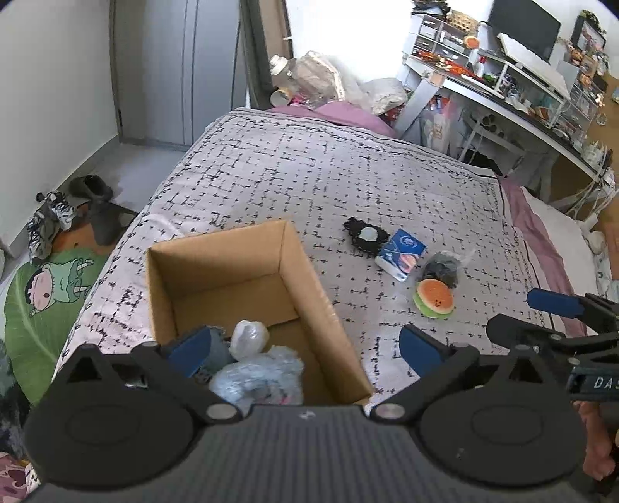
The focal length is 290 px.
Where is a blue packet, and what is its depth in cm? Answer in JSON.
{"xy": [398, 255], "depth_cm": 38.8}
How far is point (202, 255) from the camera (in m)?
0.290
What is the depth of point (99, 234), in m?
0.870
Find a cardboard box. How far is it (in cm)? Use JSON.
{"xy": [224, 278], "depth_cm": 32.9}
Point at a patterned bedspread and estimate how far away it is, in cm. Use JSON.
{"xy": [254, 166], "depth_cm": 52.0}
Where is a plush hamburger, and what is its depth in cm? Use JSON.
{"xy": [433, 299], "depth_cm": 34.1}
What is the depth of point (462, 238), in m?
0.478
